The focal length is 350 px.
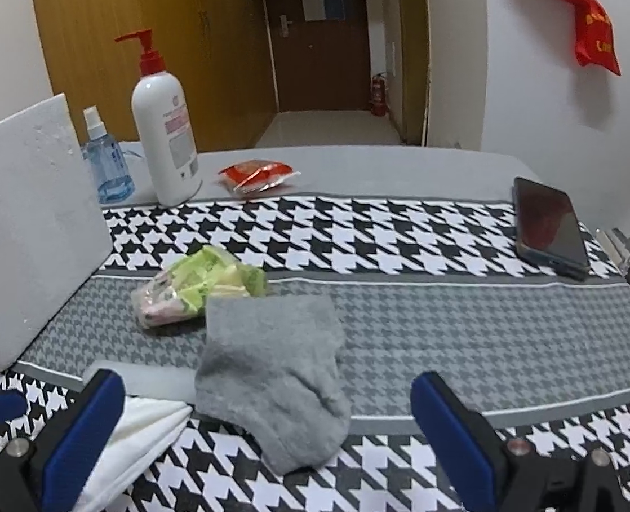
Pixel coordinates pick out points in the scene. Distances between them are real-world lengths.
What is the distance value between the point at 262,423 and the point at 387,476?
65mm

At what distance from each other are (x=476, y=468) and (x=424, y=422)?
0.032 m

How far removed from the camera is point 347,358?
19.3 centimetres

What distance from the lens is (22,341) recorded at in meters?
0.186

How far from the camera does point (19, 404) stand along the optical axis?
122 millimetres

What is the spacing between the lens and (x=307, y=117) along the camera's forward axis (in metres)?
3.423

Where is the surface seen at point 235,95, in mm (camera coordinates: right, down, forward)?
(-530, -1143, 2214)

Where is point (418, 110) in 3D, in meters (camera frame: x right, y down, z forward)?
(0.847, -1.143, 2.479)

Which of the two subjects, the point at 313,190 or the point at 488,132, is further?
the point at 488,132

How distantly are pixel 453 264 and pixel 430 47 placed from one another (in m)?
1.859

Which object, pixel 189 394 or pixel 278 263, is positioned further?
pixel 278 263

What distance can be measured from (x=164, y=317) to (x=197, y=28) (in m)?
1.910

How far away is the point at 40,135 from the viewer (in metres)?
0.188

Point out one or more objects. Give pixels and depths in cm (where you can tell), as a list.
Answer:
- phone (548,225): 28.0 cm
- green snack packet (199,293)

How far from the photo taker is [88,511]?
10.0 cm

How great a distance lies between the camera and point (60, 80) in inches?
44.64

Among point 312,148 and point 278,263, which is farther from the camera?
point 312,148

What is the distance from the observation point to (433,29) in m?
1.491
